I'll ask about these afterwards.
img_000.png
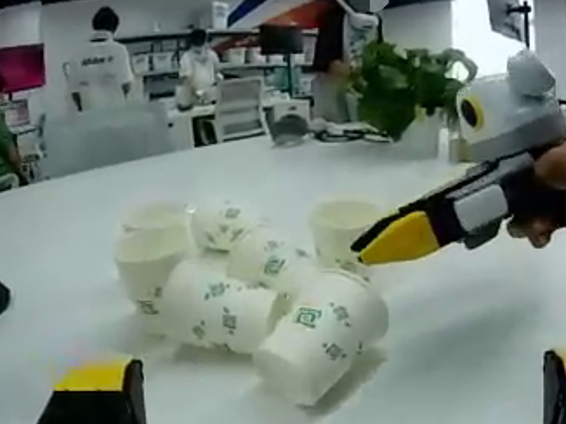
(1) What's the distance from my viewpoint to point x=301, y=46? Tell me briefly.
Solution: 410.1 cm or so.
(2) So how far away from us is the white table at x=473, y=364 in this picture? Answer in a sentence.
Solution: I'd estimate 24.1 cm.
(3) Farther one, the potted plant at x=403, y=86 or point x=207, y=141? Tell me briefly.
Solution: point x=207, y=141
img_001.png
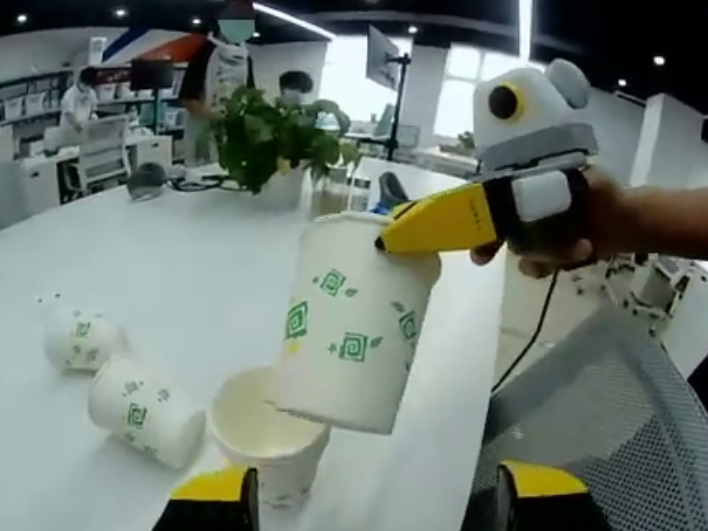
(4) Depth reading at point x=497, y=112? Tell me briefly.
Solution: Around 20.0 cm.
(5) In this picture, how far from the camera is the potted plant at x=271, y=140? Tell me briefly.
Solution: Somewhere near 72.2 cm.
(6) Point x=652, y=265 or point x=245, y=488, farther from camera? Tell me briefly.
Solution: Probably point x=652, y=265.
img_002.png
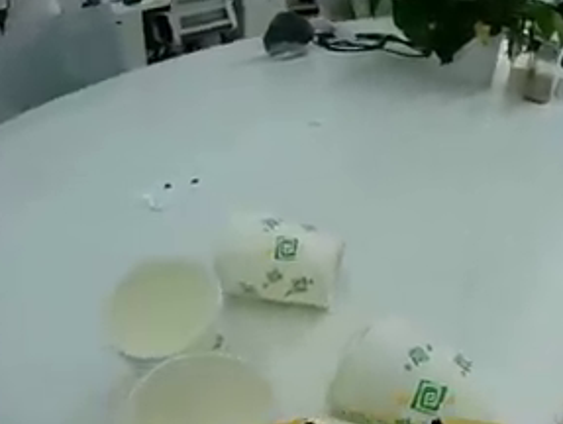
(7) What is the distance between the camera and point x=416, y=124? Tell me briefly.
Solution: Looks like 56.7 cm.
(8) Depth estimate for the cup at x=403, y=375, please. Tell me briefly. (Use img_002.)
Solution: Around 18.8 cm.
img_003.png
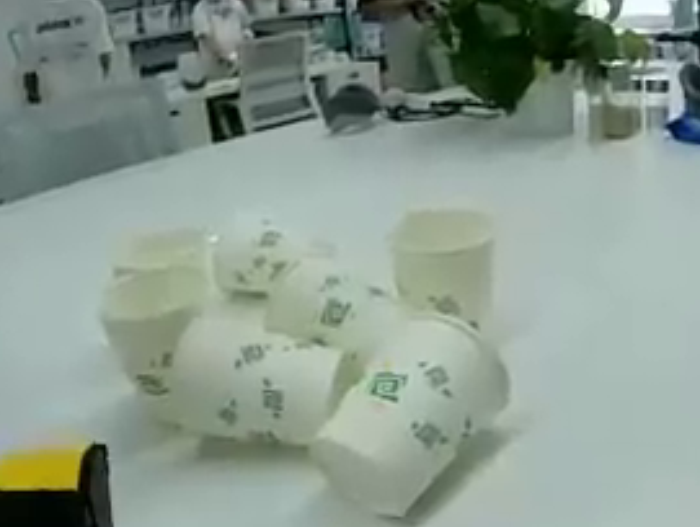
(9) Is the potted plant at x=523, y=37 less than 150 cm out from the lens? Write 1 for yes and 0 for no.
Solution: 1
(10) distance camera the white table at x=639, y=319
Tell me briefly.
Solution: About 34.6 cm from the camera.
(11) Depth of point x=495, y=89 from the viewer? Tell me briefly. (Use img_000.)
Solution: 22.2 cm, roughly.
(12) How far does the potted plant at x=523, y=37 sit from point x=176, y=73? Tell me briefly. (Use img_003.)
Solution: Approximately 459.2 cm.
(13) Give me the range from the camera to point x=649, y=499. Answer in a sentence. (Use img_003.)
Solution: Point x=649, y=499 sits about 21.2 cm away.
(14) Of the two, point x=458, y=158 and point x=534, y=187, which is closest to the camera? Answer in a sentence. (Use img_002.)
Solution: Point x=534, y=187 is closer.
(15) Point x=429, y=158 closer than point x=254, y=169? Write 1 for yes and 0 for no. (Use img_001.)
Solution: 0
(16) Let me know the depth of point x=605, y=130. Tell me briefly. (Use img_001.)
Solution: 409.0 cm, roughly.
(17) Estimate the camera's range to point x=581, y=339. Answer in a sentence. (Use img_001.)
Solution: Point x=581, y=339 sits about 27.9 cm away.
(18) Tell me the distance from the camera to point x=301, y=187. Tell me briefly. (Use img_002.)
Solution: Close to 44.7 cm.
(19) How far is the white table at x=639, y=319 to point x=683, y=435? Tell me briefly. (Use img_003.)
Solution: Just about 12.1 cm.
